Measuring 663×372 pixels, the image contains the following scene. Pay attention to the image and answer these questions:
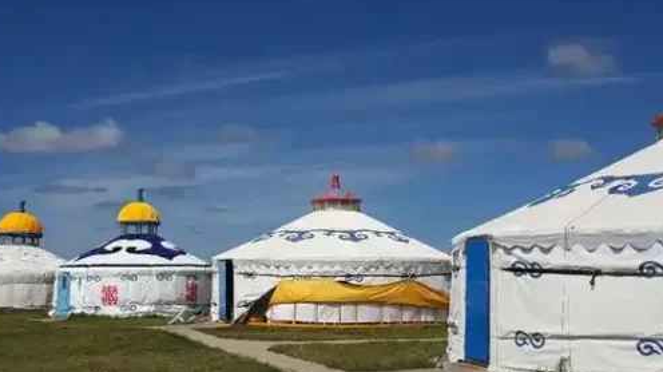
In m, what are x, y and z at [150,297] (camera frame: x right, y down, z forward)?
(-5.20, 3.21, 28.08)

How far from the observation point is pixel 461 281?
11404 mm

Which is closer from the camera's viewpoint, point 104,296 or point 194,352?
point 194,352

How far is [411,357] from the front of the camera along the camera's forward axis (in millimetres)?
13308

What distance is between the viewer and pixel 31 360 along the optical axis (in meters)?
14.5

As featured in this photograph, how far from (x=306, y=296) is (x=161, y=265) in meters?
8.47

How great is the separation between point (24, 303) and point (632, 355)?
92.1 ft

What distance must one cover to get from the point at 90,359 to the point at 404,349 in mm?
4683

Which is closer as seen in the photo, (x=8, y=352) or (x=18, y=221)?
(x=8, y=352)

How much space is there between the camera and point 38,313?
3226cm

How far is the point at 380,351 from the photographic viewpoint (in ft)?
47.9

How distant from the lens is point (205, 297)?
29.6m

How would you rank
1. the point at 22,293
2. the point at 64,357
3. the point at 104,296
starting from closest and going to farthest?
the point at 64,357, the point at 104,296, the point at 22,293

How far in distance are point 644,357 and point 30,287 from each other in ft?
92.3

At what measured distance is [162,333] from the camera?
1955 centimetres

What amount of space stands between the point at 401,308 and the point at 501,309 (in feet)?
36.5

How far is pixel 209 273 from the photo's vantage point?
1171 inches

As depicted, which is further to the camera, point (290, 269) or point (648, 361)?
point (290, 269)

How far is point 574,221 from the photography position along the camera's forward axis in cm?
978

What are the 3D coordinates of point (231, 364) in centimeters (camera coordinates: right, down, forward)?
(-131, 236, 1289)

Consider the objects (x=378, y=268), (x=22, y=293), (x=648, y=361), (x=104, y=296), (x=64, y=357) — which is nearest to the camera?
(x=648, y=361)

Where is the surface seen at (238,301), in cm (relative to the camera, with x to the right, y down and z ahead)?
(-218, 271, 2290)

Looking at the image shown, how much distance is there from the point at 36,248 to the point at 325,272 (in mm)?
17775
